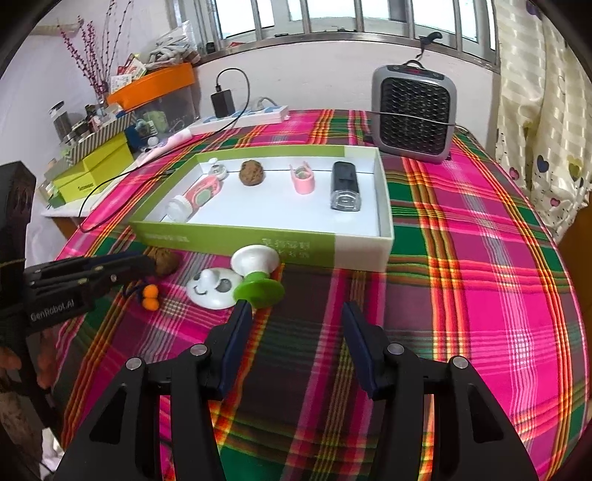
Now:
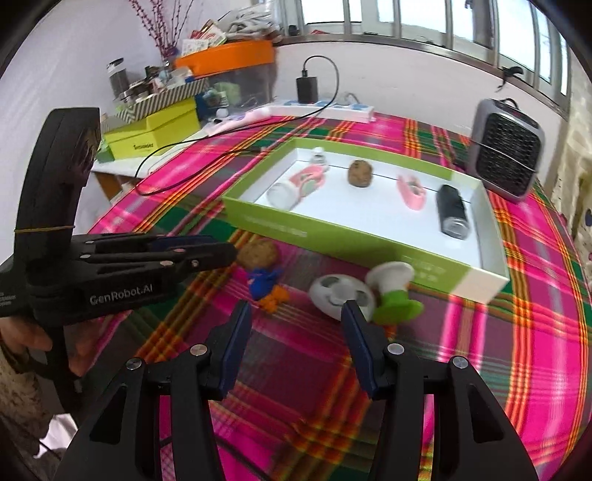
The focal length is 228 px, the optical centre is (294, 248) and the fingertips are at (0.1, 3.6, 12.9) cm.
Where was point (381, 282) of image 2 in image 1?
[242, 267]
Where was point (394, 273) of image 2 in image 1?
[250, 256]
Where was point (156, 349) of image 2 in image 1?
[94, 354]
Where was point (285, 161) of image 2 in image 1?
[189, 177]
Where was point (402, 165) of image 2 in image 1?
[292, 154]
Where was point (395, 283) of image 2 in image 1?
[252, 265]
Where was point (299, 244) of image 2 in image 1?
[196, 249]
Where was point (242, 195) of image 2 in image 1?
[147, 216]
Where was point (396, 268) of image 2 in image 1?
[250, 251]
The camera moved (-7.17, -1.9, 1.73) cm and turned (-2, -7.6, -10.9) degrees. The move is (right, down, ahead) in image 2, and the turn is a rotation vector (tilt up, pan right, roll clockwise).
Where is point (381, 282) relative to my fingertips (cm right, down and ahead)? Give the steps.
In image 1: (242, 267)
Lens distortion: small
Corrected for the turn = (242, 267) rotated by (2, 7.6, 10.9) degrees = (271, 252)
Disparity in x = 271 - 381 = -110 px
Pixels from centre = 271 - 294 = -23 px
Depth = (focal length * move right - pixels from centre * move ahead) / disparity = (228 * (-7.17) - (-23) * 1.73) / (-110) = (-1634.76 - (-39.79)) / (-110) = -1594.97 / (-110) = 14.5 cm
Right of the camera: about 5.9 cm
Down from the camera: about 2.3 cm
From the fingertips = (right, down, depth) - fingertips = (5.9, 2.3, 14.5) - (0.1, 3.6, 12.9) = (5.8, -1.3, 1.6) cm
Between the fingers? no
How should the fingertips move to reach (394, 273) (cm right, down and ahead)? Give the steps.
In image 1: (250, 256)
Lens distortion: small
Corrected for the turn = (250, 256) rotated by (2, 7.6, 10.9) degrees = (281, 243)
Disparity in x = 281 - 394 = -113 px
Pixels from centre = 281 - 294 = -13 px
Depth = (focal length * move right - pixels from centre * move ahead) / disparity = (228 * (-7.17) - (-13) * 1.73) / (-113) = (-1634.76 - (-22.49)) / (-113) = -1612.27 / (-113) = 14.3 cm
Right of the camera: about 6.7 cm
Down from the camera: about 1.7 cm
From the fingertips = (right, down, depth) - fingertips = (6.7, 1.7, 14.3) - (0.1, 3.6, 12.9) = (6.6, -1.9, 1.4) cm
Between the fingers? no
